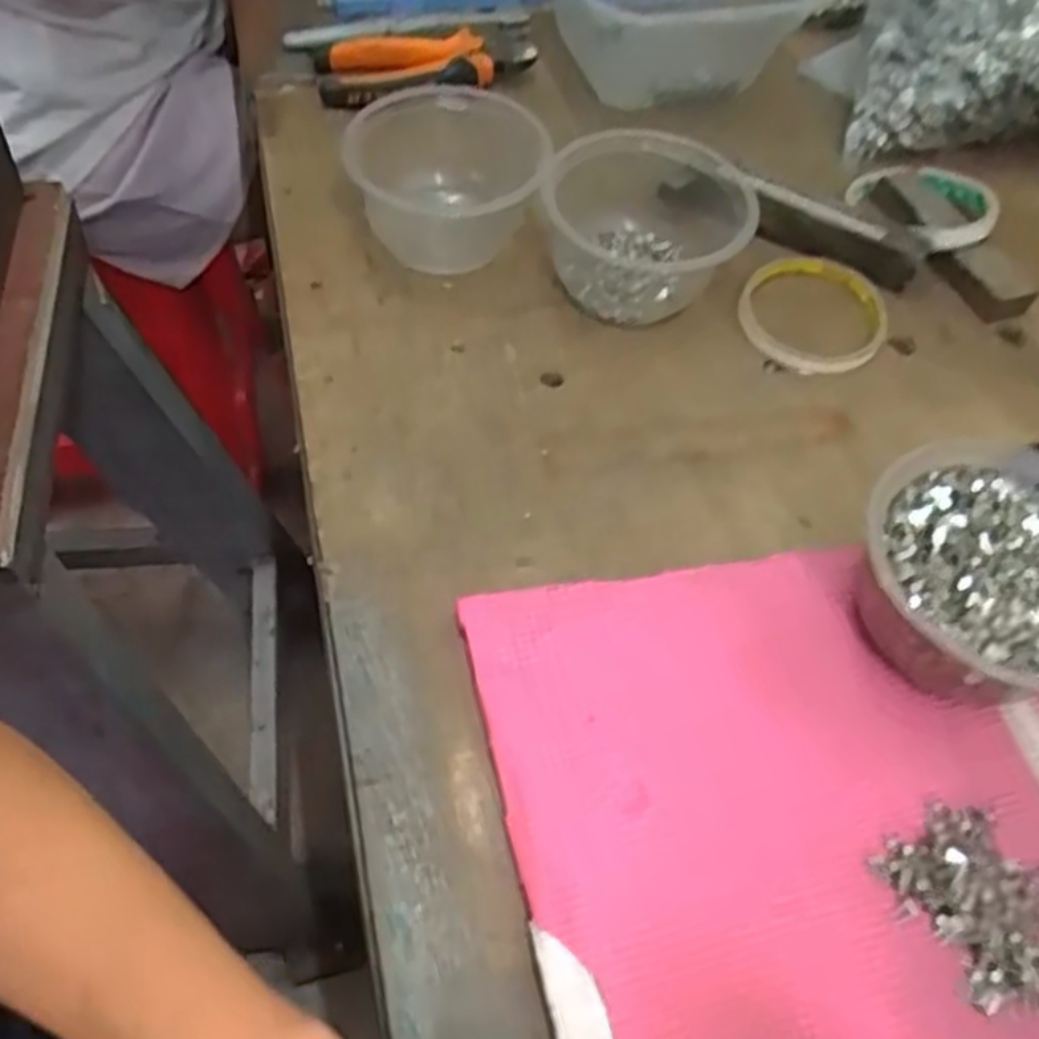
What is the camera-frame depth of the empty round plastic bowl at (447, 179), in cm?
57.1
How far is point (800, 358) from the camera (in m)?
0.556
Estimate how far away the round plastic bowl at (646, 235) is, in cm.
55.5
